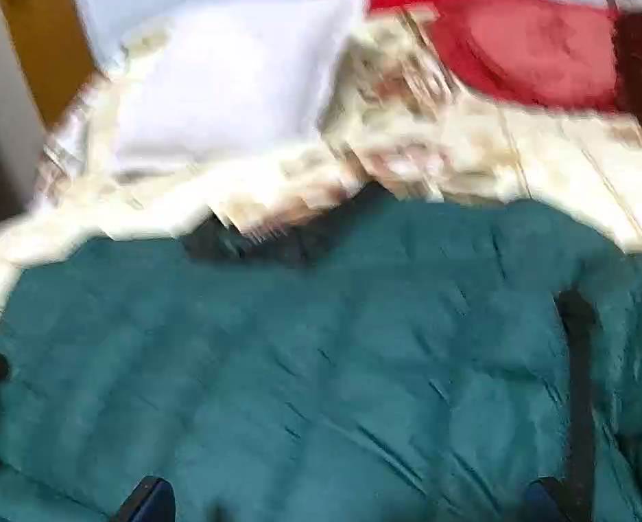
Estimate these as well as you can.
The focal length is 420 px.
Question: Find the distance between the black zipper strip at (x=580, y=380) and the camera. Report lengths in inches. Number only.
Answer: 5.5

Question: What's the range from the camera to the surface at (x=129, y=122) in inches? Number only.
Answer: 27.7

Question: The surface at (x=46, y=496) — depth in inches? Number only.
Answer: 6.1

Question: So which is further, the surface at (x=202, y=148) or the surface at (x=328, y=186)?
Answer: surface at (x=202, y=148)

